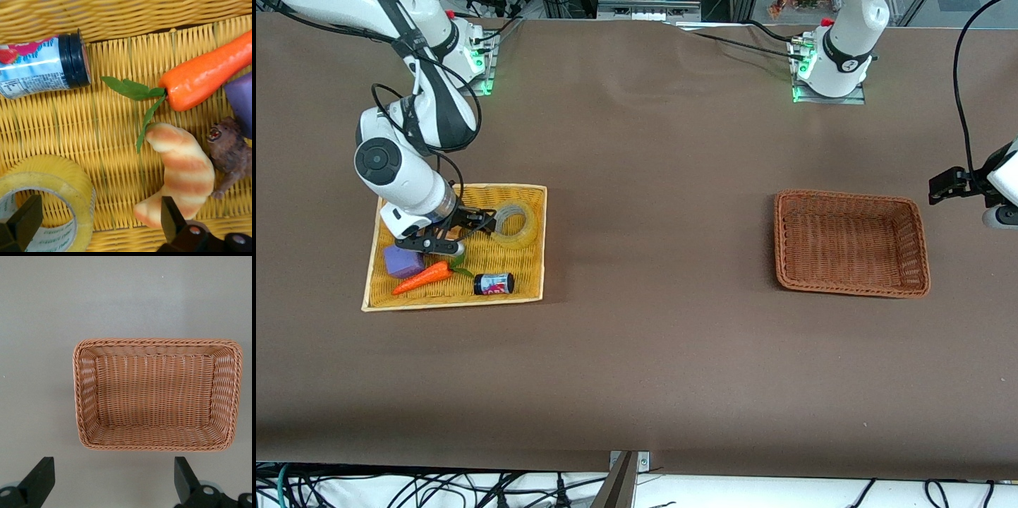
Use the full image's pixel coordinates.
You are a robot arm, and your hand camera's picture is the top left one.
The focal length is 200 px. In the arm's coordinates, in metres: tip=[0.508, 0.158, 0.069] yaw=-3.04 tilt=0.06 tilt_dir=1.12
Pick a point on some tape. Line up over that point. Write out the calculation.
Tape: pixel (85, 194)
Where the gripper would land: (108, 168)
Gap right in the picture ≈ -0.020 m
Gap up in the picture ≈ -0.012 m
Picture right, in the arm's axes = (cos(yaw), sin(yaw)) = (cos(-3.04), sin(-3.04)) = (-0.995, -0.101)
Picture up, in the arm's axes = (-sin(yaw), cos(yaw)) = (0.101, -0.995)
Move = gap right × picture right + gap up × picture up = -0.020 × (-0.995, -0.101) + (-0.012) × (0.101, -0.995) = (0.019, 0.014) m
Target = tip + move = (0.508, 0.158) + (0.019, 0.014) = (0.527, 0.172) m
Distance to move = √(0.019² + 0.014²) = 0.024 m
Lined up already (within 0.02 m)? 0.024 ≥ 0.02, so no
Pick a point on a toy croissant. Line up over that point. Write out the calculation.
Toy croissant: pixel (181, 176)
Where the gripper would land: (108, 168)
Gap right in the picture ≈ 0.072 m
Gap up in the picture ≈ 0.007 m, after correcting for the viewing angle (in raw pixels, the point is below the landing spot)
Picture right, in the arm's axes = (cos(yaw), sin(yaw)) = (cos(-3.04), sin(-3.04)) = (-0.995, -0.101)
Picture up, in the arm's axes = (-sin(yaw), cos(yaw)) = (0.101, -0.995)
Move = gap right × picture right + gap up × picture up = 0.072 × (-0.995, -0.101) + 0.007 × (0.101, -0.995) = (-0.071, -0.014) m
Target = tip + move = (0.508, 0.158) + (-0.071, -0.014) = (0.437, 0.144) m
Distance to move = √((-0.071)² + (-0.014)²) = 0.072 m
Lined up already (within 0.02 m)? 0.072 ≥ 0.02, so no
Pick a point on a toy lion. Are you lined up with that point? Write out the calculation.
Toy lion: pixel (242, 157)
Where the gripper would land: (108, 168)
Gap right in the picture ≈ 0.131 m
Gap up in the picture ≈ 0.023 m
Picture right, in the arm's axes = (cos(yaw), sin(yaw)) = (cos(-3.04), sin(-3.04)) = (-0.995, -0.101)
Picture up, in the arm's axes = (-sin(yaw), cos(yaw)) = (0.101, -0.995)
Move = gap right × picture right + gap up × picture up = 0.131 × (-0.995, -0.101) + 0.023 × (0.101, -0.995) = (-0.128, -0.036) m
Target = tip + move = (0.508, 0.158) + (-0.128, -0.036) = (0.380, 0.122) m
Distance to move = √((-0.128)² + (-0.036)²) = 0.133 m
Lined up (within 0.02 m)? 0.133 ≥ 0.02, so no
